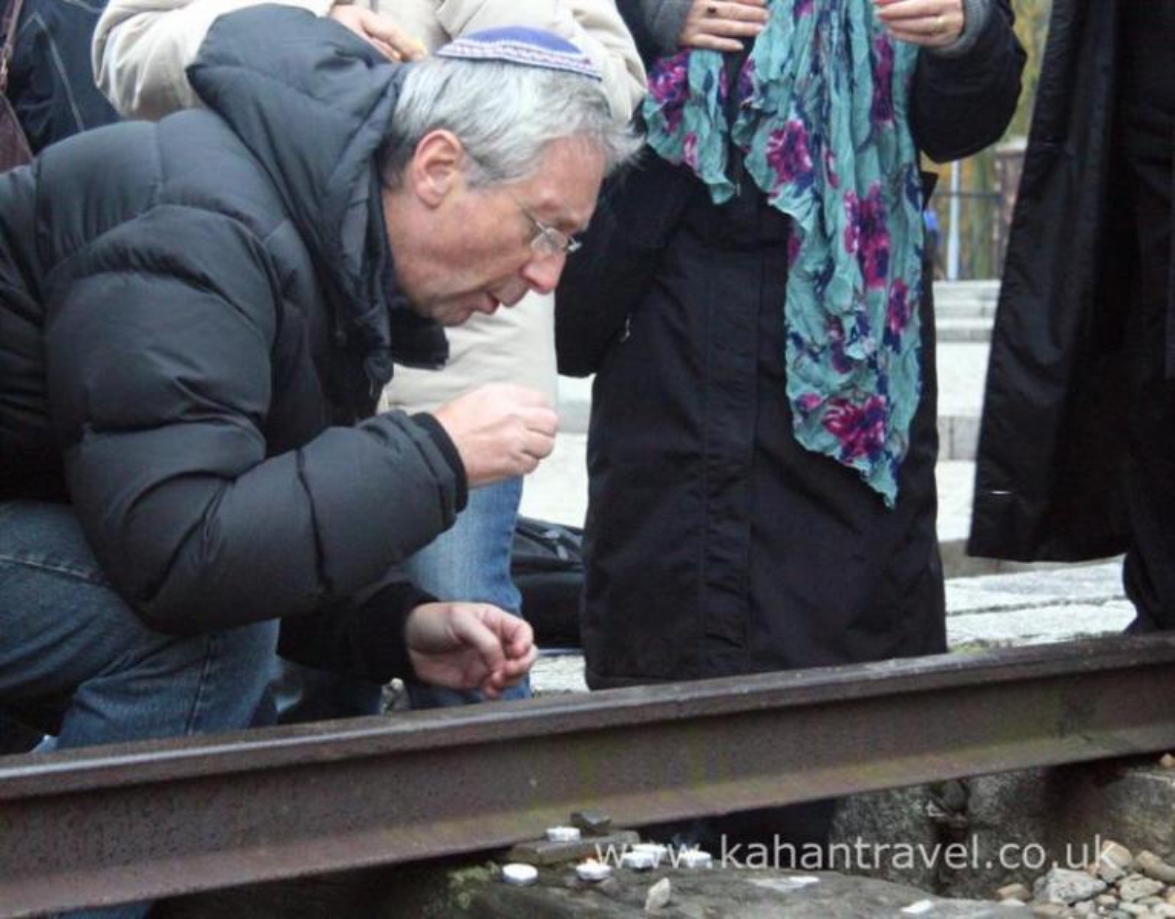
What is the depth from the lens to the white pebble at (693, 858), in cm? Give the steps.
Edge pixels: (678, 859), (713, 859)
Actual span across the line of sight ≈ 4.8 cm
Span in the image = 713 − 678 = 35 px
Focal length ≈ 4050 px
Distance = focal length × actual span / span in the image = 4050 × 4.8 / 35 = 555.4 cm
